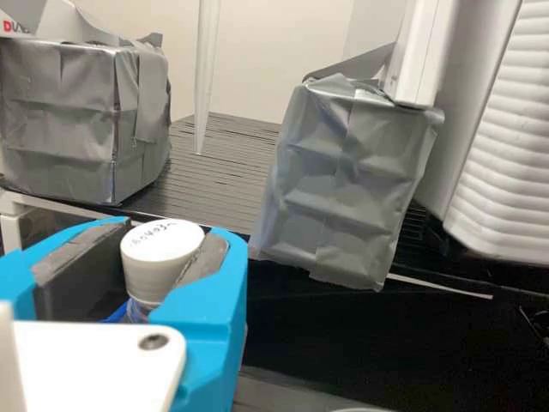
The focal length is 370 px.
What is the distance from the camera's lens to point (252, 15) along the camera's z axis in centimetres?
69.6

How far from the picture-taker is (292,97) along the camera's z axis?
0.218 m

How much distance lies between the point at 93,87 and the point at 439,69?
217mm

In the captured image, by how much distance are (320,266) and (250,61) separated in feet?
1.884

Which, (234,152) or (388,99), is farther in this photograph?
(234,152)

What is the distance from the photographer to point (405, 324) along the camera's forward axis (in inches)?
18.12

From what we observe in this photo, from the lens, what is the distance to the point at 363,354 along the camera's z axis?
15.90 inches

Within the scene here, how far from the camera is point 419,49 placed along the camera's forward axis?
0.195 meters

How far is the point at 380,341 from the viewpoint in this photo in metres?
0.426

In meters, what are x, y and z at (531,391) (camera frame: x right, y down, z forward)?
(0.270, 0.195, 0.397)

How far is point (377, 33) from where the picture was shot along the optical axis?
1.245ft

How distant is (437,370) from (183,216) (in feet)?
1.034

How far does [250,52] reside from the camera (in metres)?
0.718

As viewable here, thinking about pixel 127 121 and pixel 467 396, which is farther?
pixel 467 396

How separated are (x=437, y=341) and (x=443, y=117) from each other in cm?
32.9

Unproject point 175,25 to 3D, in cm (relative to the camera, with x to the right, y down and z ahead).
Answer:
(-18.6, -34.3, 71.3)

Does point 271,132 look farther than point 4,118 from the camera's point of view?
Yes

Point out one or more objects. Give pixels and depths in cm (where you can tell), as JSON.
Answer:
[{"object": "white cap", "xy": [161, 247]}, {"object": "grey-taped block", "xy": [343, 180], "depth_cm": 22.8}]
